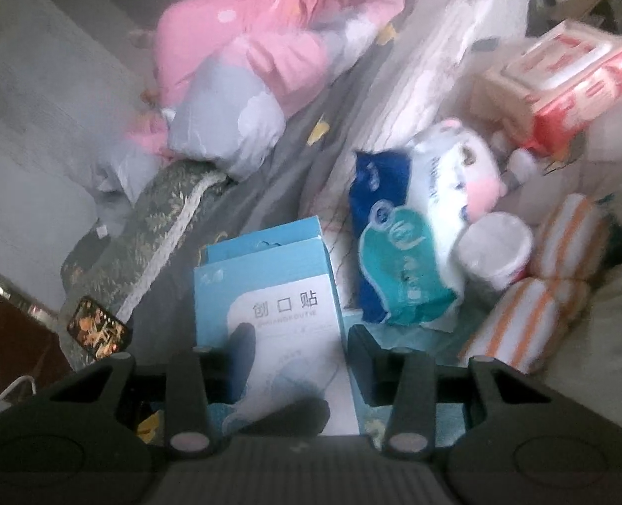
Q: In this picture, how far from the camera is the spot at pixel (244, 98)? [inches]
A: 20.6
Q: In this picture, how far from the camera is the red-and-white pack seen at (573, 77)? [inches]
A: 9.6
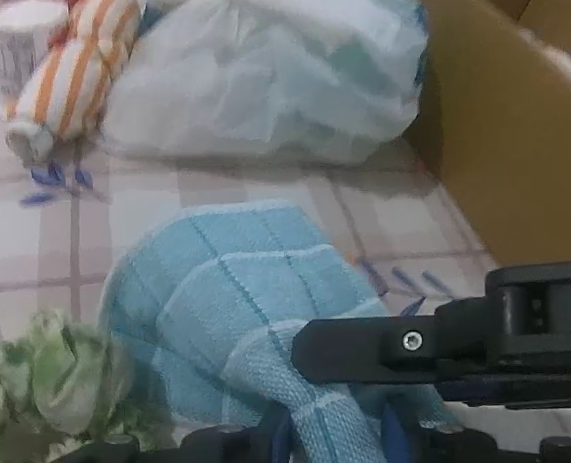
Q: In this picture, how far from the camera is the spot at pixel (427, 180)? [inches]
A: 13.1
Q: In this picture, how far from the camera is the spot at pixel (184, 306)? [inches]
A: 6.2
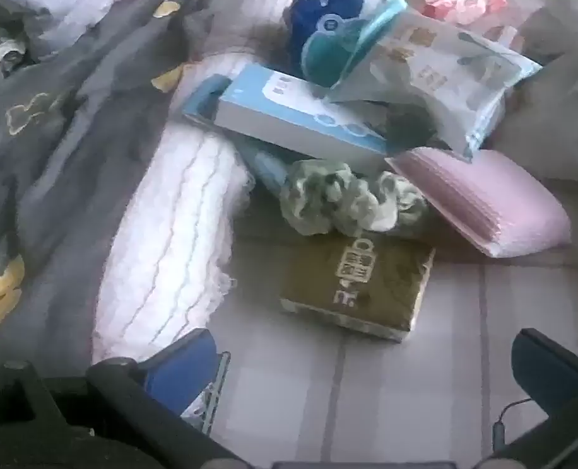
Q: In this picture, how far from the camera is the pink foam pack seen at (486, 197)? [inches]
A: 9.2
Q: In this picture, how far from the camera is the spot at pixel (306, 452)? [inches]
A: 8.5
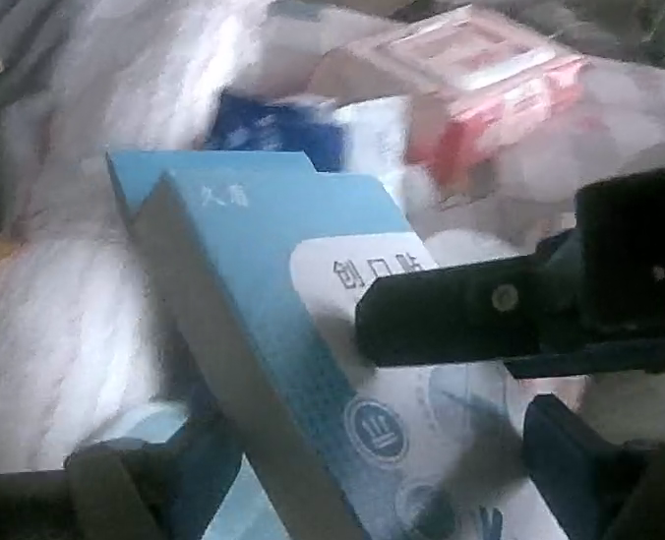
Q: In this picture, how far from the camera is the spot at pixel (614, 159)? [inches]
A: 18.8
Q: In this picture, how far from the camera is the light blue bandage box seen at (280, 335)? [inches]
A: 5.3
